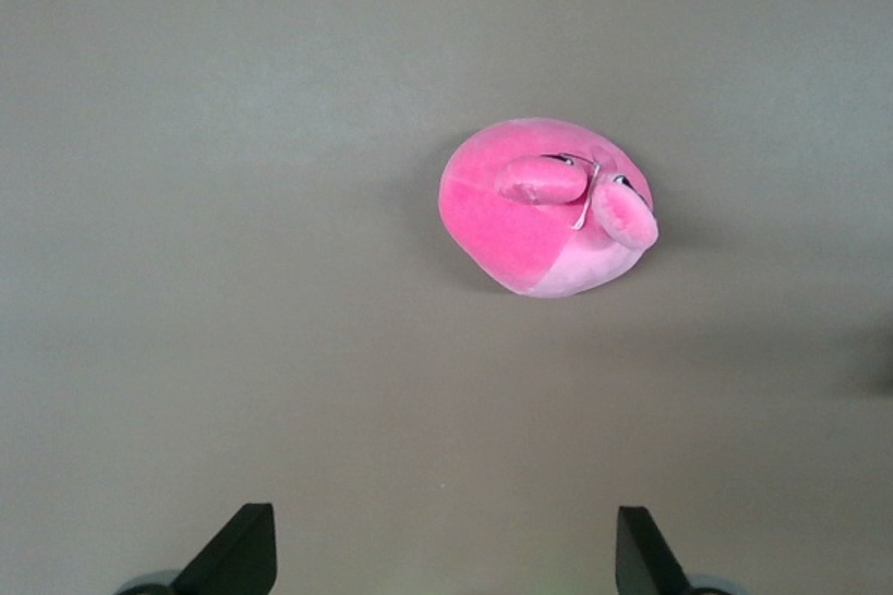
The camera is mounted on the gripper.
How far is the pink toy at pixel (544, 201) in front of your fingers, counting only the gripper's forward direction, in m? about 0.257 metres
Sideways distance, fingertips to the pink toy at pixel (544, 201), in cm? right: 5.3 centimetres
